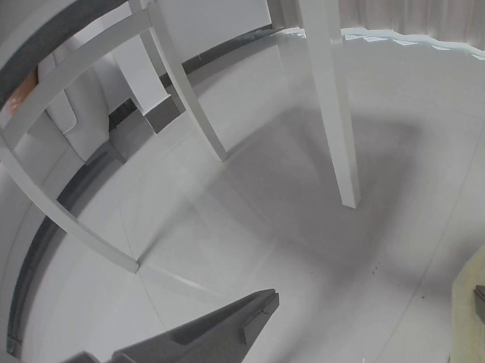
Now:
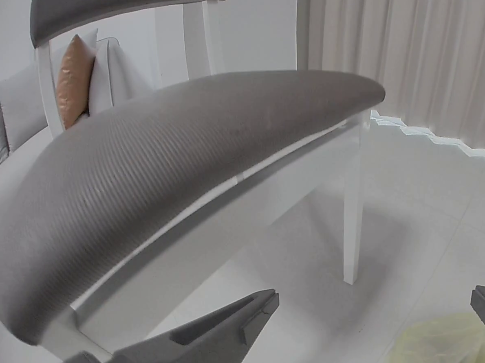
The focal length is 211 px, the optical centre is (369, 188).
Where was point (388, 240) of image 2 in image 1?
[398, 147]
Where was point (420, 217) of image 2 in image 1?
[434, 119]
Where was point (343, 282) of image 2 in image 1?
[342, 206]
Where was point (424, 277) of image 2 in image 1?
[453, 187]
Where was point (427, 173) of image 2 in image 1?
[434, 76]
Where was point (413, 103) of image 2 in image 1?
[405, 8]
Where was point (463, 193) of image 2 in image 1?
[481, 93]
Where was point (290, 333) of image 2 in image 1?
[278, 287]
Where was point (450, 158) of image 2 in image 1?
[459, 62]
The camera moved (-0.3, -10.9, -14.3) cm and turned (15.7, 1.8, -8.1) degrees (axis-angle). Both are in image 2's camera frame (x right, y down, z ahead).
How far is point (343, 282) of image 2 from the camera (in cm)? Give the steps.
Same point in image 1: (342, 206)
Lens distortion: too large to triangulate
Depth by eye: about 49.4 cm
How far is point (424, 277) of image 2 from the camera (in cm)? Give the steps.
Same point in image 1: (453, 187)
Lens distortion: too large to triangulate
Depth by eye: about 52.5 cm
